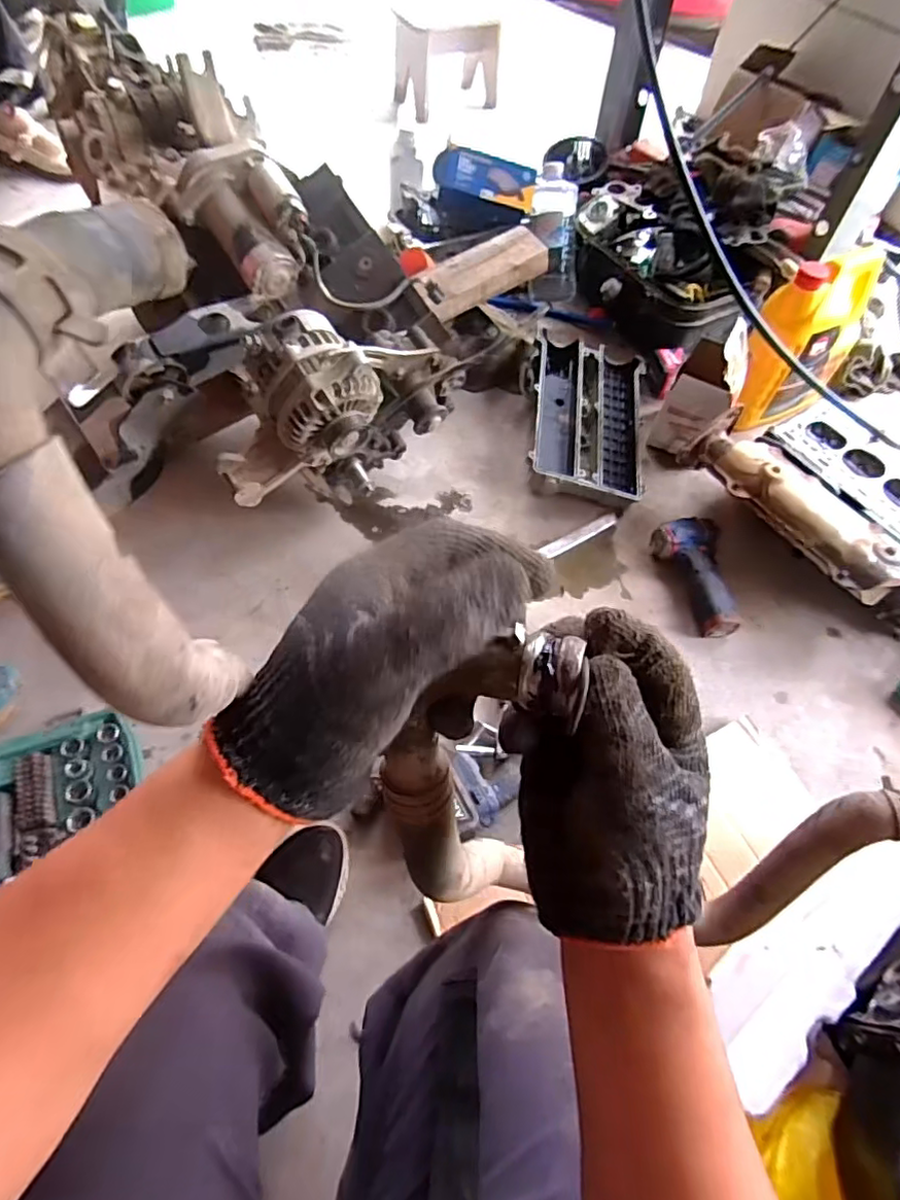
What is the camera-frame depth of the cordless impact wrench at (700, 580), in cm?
99.0
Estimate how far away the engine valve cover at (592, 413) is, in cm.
113.4
